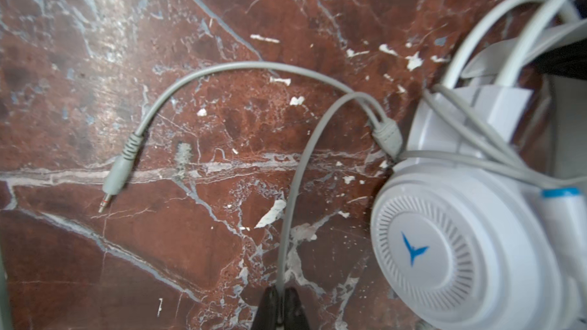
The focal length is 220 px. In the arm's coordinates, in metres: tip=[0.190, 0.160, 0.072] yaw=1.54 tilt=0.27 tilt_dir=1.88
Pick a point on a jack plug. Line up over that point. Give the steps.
Jack plug: at (118, 173)
Where the gripper would land: (251, 212)
Gap right in the image: about -0.072 m
Gap up in the image: about 0.036 m
Image right, in the arm's axes = (cos(yaw), sin(yaw)) = (cos(1.54), sin(1.54)) = (0.031, 1.000)
Image up, in the arm's axes = (-sin(yaw), cos(yaw)) = (-1.000, 0.031)
Move = gap right * image right + gap up * image up = -0.072 * (0.031, 1.000) + 0.036 * (-1.000, 0.031) = (-0.038, -0.071) m
New position = tip + move = (0.190, 0.160) + (-0.038, -0.071) = (0.152, 0.089) m
Distance to move = sqrt((-0.038)^2 + (-0.071)^2) = 0.081 m
Lined up before the move (within 0.02 m)? 0.081 >= 0.02, so no
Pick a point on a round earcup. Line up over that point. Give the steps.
Round earcup: at (446, 254)
Where the gripper would land: (251, 212)
Gap right in the image: about 0.085 m
Gap up in the image: about 0.007 m, after correcting for the viewing angle (in raw pixels, the point is below the landing spot)
Image right, in the arm's axes = (cos(yaw), sin(yaw)) = (cos(1.54), sin(1.54)) = (0.031, 1.000)
Image up, in the arm's axes = (-sin(yaw), cos(yaw)) = (-1.000, 0.031)
Move = gap right * image right + gap up * image up = 0.085 * (0.031, 1.000) + 0.007 * (-1.000, 0.031) = (-0.004, 0.085) m
New position = tip + move = (0.190, 0.160) + (-0.004, 0.085) = (0.186, 0.245) m
Distance to move = sqrt((-0.004)^2 + 0.085^2) = 0.085 m
Lined up before the move (within 0.02 m)? 0.085 >= 0.02, so no
